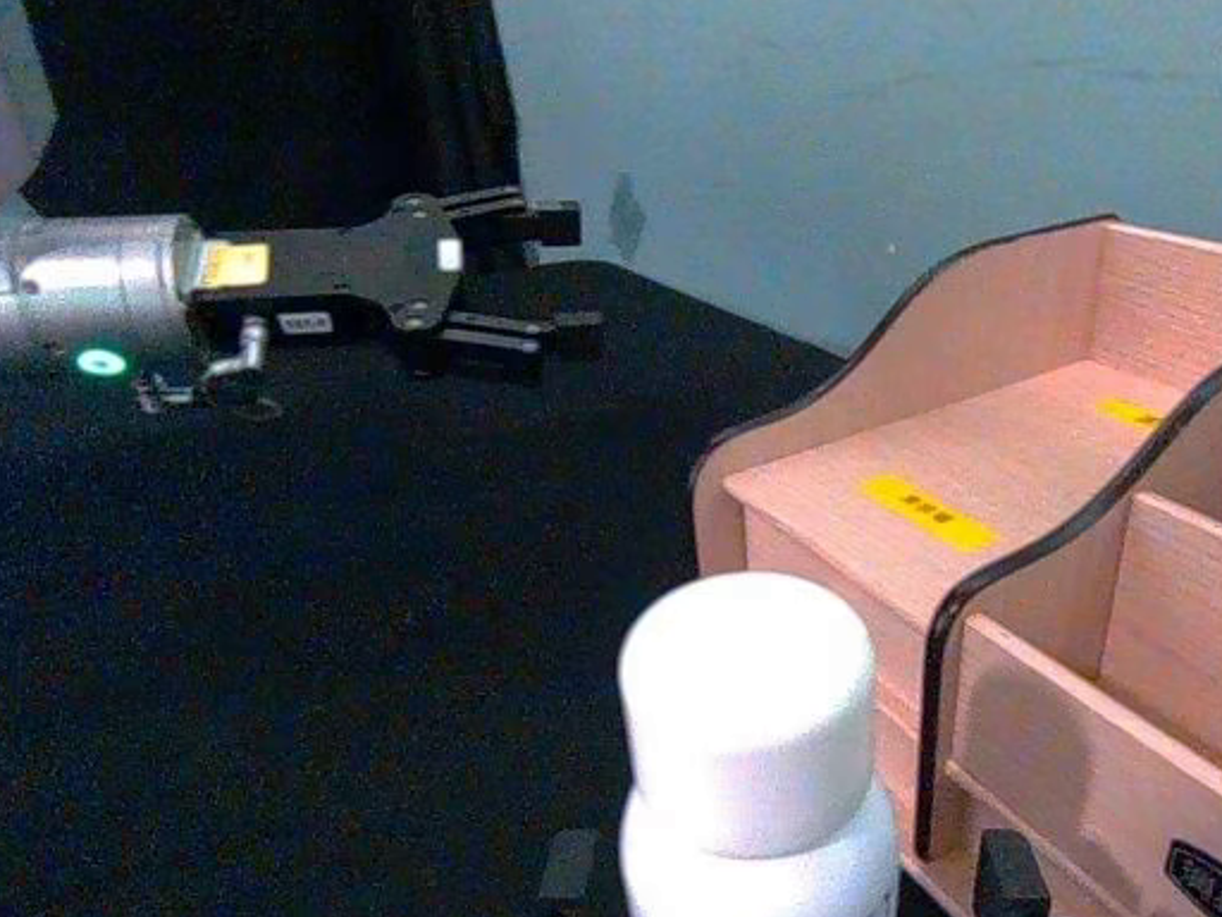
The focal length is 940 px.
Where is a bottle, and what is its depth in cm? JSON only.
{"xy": [757, 846], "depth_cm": 12.8}
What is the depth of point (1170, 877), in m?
0.189
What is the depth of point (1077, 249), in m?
0.348
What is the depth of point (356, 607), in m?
0.404
